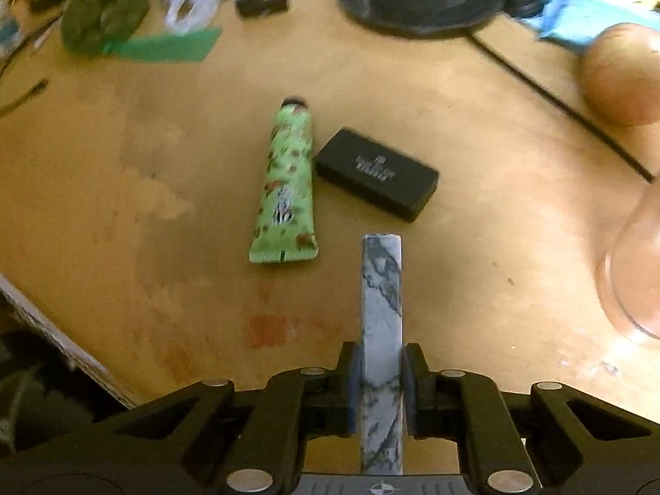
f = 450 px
Shove the green flowered tube at (287, 184) toward the onion at (633, 74): does it go right or left in this picture?
1. left
2. right
2. right
If this image were projected onto a thin translucent screen, which side of the onion at (633, 74) would the green flowered tube at (287, 184) seem to be on, left or right, to someone standing behind the screen?
1. left
2. right
2. right
